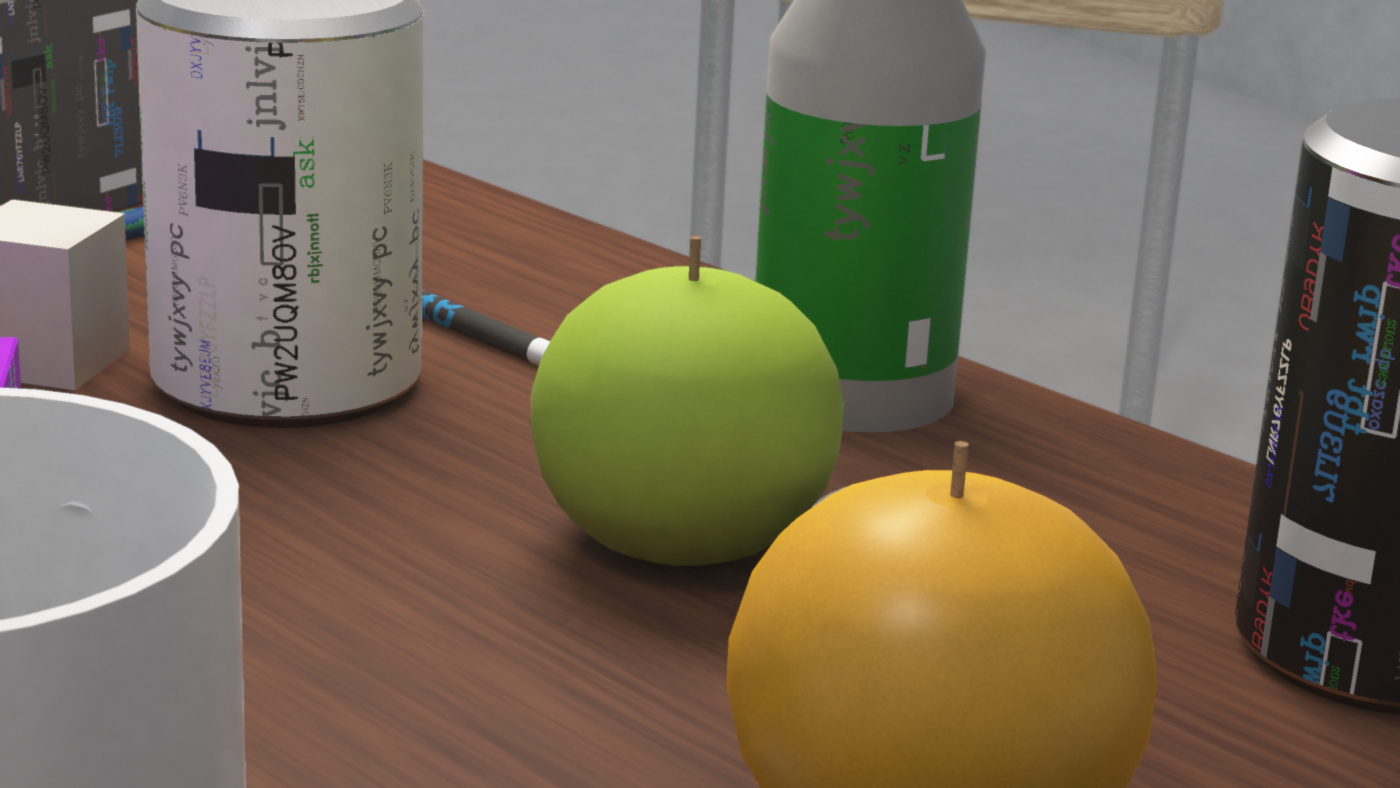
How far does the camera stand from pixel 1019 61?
3.67m

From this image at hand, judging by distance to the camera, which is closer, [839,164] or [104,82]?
[839,164]

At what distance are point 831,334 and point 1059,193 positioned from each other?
2.43m

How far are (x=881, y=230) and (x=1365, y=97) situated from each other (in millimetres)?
2863

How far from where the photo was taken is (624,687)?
52.3 cm

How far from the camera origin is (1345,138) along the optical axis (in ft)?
1.65

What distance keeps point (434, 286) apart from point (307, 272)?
0.13m

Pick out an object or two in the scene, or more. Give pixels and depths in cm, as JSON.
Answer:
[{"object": "can", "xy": [282, 205], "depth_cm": 62.0}]

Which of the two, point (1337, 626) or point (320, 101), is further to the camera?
point (320, 101)

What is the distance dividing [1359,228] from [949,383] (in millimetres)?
193

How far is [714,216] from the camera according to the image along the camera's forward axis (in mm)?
2084

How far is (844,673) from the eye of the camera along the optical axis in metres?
0.42

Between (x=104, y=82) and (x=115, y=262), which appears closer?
(x=115, y=262)

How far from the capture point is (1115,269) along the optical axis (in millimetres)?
2764

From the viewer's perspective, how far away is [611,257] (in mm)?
792

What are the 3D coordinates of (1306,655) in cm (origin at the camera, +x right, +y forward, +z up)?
(13.2, 52.9, -5.7)

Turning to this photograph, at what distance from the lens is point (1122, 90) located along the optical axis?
139.21 inches

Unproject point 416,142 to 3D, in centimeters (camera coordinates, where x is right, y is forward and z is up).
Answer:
(-7.5, 64.4, 6.6)
